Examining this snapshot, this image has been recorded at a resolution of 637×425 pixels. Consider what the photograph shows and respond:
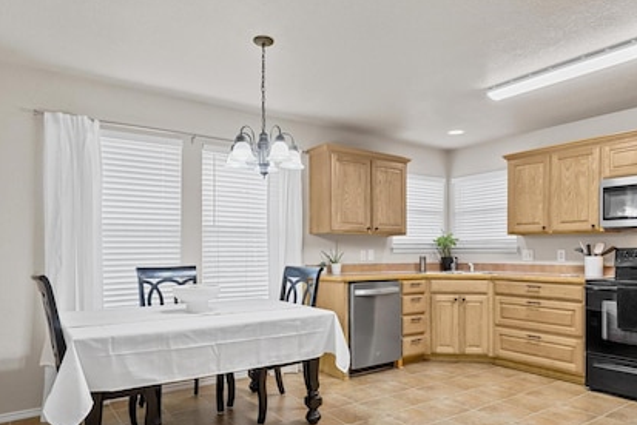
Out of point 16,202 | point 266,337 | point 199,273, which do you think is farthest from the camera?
point 199,273

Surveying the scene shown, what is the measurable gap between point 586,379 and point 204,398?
3248 mm

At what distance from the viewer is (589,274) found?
4.44 meters

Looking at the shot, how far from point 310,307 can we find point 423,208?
3030 mm

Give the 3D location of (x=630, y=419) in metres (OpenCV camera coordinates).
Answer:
(2.21, 1.47, 3.23)

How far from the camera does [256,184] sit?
469 cm

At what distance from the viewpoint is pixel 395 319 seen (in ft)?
15.5

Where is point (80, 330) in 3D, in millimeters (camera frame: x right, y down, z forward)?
(-1246, 624, 2512)

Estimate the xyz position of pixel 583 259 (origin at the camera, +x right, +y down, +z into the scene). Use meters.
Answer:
(2.68, 0.48, 4.72)

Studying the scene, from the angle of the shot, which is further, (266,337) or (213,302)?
(213,302)

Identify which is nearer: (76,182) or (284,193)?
(76,182)

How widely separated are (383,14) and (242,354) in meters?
2.14

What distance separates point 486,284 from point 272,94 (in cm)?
285

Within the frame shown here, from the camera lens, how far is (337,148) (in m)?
4.88

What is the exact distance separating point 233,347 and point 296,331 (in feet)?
1.45

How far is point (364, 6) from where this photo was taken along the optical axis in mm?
2723

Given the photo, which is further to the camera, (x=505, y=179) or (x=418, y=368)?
(x=505, y=179)

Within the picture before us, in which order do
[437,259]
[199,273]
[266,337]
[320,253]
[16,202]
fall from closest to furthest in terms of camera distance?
[266,337], [16,202], [199,273], [320,253], [437,259]

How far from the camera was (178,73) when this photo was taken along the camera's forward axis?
371 centimetres

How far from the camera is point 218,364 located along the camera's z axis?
2727mm

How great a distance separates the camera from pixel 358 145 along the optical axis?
18.1 feet

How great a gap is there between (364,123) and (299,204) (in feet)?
3.68

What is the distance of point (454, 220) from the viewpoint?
6.28 metres
